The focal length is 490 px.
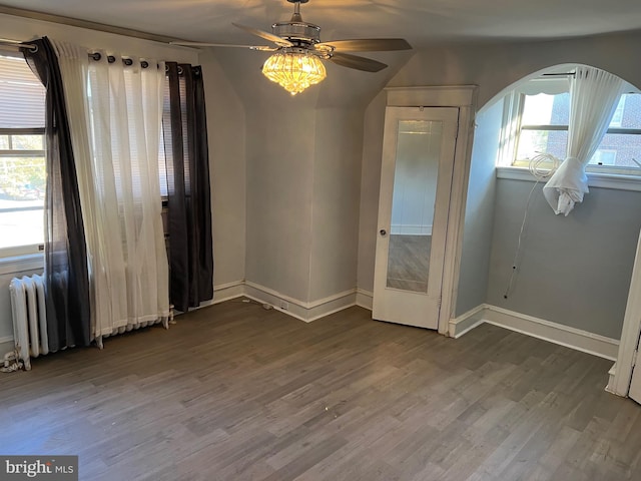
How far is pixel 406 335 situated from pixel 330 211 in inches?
52.5

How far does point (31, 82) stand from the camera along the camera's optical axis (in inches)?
136

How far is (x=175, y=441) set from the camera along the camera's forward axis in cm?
284

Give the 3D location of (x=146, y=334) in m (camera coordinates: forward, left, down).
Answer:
(4.24, 1.51, 0.82)

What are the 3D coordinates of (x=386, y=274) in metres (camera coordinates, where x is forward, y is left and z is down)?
(4.57, -0.62, 0.31)

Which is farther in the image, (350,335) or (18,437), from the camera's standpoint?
(350,335)

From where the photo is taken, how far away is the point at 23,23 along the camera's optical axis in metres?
3.28

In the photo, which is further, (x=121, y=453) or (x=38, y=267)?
(x=38, y=267)

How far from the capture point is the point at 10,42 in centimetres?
324

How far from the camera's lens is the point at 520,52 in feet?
12.1

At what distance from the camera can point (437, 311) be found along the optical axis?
4.42m

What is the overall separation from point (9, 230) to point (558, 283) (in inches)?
177

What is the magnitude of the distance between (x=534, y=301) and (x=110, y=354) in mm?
3685

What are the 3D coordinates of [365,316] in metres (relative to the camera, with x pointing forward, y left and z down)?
(4.80, -0.44, 0.75)

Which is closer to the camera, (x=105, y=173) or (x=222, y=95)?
(x=105, y=173)

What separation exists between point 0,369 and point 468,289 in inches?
151

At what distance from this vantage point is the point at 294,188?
14.9 ft

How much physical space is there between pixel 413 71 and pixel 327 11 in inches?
64.8

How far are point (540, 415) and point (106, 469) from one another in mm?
2686

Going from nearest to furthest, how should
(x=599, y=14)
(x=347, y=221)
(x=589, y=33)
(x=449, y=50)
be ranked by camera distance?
(x=599, y=14) < (x=589, y=33) < (x=449, y=50) < (x=347, y=221)

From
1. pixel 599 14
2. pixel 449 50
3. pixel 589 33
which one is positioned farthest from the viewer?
pixel 449 50

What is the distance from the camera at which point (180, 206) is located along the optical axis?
428cm

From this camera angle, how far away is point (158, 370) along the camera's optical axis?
143 inches
